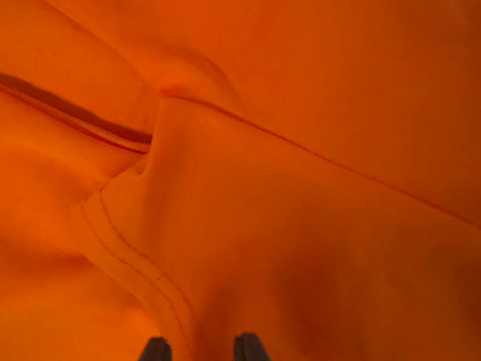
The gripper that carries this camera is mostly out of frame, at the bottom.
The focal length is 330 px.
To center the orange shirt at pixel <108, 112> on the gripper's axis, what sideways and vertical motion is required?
left: 36 millimeters, up: 47 millimeters
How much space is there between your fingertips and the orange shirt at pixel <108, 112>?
around 84 millimeters
